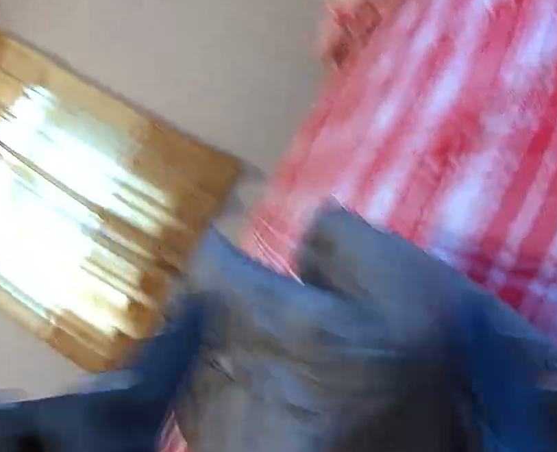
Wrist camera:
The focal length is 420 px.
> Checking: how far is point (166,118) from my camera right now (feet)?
7.1 ft
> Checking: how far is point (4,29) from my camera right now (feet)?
6.4 ft
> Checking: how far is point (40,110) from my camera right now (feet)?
6.8 ft
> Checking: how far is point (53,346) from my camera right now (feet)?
7.1 ft
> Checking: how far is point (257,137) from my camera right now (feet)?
7.4 ft
